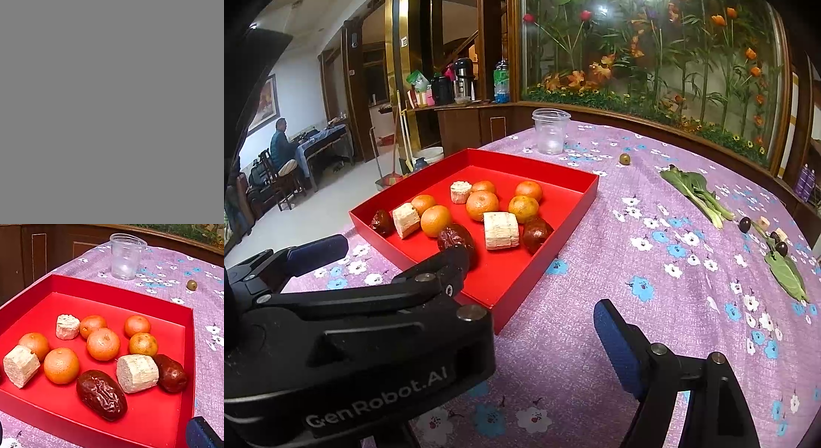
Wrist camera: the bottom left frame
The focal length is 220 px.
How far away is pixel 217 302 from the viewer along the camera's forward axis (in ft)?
1.402

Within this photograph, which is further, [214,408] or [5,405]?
[214,408]

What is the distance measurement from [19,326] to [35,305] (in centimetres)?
5.7

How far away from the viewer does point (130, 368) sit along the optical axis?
0.644 ft

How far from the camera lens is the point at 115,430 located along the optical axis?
17.5 centimetres

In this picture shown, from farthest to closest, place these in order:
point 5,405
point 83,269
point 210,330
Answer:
point 83,269 > point 210,330 > point 5,405

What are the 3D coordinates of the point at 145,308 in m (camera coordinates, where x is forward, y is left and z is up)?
(0.334, -0.052, 0.042)

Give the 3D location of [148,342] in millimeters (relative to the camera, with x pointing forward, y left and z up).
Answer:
(239, -40, -7)

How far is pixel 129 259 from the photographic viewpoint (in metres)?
0.429

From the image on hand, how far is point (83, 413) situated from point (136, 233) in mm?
1319

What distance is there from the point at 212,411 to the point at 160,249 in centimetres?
62.3

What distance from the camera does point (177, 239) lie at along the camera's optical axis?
1224 millimetres

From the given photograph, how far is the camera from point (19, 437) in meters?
0.154

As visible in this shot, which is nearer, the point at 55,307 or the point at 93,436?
the point at 93,436

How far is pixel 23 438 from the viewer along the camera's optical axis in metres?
0.154

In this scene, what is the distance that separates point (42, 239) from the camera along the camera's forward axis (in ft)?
4.513

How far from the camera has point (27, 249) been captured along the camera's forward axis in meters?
1.367

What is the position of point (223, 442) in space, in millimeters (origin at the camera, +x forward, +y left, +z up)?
(79, -51, -46)

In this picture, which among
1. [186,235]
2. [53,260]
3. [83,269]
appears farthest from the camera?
[53,260]

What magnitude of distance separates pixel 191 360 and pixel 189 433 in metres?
0.131

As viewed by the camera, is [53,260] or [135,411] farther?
[53,260]

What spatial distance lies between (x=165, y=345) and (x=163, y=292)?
179mm

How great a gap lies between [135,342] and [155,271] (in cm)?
34.6
